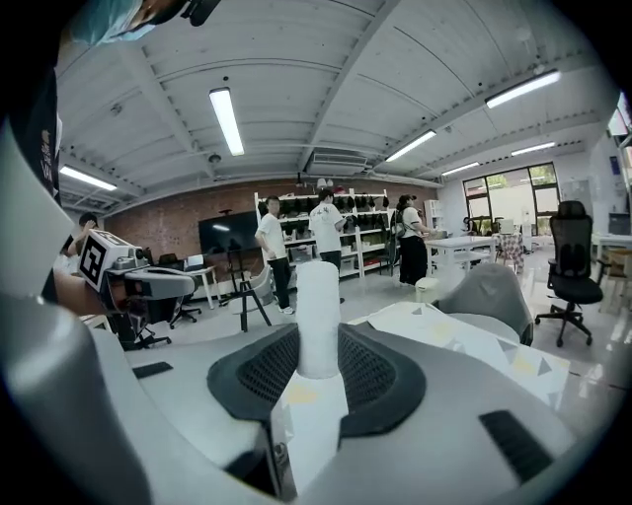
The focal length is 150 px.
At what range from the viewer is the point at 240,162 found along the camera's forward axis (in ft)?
9.22

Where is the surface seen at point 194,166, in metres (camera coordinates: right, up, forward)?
(-2.577, 1.813, 2.336)

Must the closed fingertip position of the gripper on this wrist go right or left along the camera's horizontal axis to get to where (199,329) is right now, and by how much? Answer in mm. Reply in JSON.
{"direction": "left", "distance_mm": 1742}

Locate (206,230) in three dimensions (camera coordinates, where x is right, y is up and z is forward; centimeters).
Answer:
(-220.7, 45.5, 257.5)

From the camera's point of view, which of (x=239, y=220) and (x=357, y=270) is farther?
(x=357, y=270)

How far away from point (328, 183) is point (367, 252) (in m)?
1.88

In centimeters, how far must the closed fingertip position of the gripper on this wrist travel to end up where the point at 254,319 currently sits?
235.2

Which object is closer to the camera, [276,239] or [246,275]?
[276,239]

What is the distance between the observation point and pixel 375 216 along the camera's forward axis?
134.04 inches

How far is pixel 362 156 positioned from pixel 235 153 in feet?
8.95

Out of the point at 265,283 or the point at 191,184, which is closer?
the point at 265,283

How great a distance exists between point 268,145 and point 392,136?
8.200 ft

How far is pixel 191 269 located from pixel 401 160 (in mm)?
5861

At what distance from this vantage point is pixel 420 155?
10.449ft

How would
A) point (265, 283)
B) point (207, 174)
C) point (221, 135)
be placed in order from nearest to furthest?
point (265, 283)
point (221, 135)
point (207, 174)

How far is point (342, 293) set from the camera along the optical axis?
2.62 meters

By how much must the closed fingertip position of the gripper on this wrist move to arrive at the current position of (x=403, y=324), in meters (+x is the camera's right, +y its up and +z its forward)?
(0.281, -0.175, 0.312)

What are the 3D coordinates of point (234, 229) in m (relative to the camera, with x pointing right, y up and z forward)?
(-1.629, 0.466, 2.698)

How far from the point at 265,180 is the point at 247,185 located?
43.5 centimetres

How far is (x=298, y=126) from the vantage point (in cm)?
208.6

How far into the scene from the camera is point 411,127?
6.987 ft

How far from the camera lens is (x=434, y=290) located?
1.33 m

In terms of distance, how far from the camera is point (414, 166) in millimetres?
3913

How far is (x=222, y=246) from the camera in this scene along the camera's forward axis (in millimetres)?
2679

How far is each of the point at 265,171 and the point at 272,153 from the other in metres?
0.59

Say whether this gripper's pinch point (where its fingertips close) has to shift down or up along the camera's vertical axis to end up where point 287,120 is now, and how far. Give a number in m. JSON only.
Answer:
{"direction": "up", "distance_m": 2.148}

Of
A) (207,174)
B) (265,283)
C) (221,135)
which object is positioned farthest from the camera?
(207,174)
